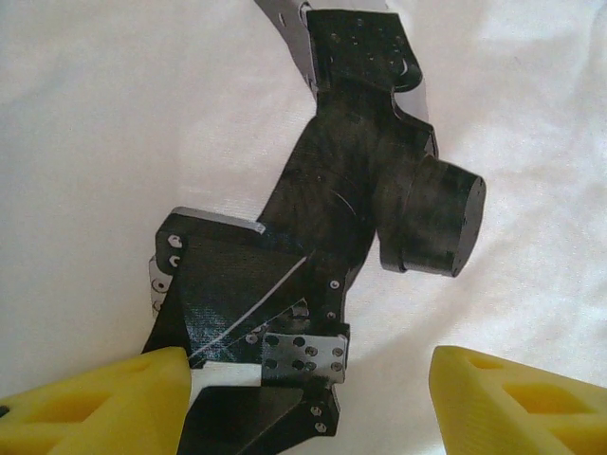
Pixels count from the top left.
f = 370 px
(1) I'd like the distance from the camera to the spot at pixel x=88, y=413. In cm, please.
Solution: approx. 7.2 cm
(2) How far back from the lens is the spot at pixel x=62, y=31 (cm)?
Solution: approx. 11.2 cm
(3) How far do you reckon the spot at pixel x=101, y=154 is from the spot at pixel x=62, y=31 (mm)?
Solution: approx. 39 mm
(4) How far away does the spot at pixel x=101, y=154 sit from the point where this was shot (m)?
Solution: approx. 0.114 m
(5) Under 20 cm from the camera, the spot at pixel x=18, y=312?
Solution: yep
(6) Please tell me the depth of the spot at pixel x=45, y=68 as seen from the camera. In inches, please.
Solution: approx. 4.4 in
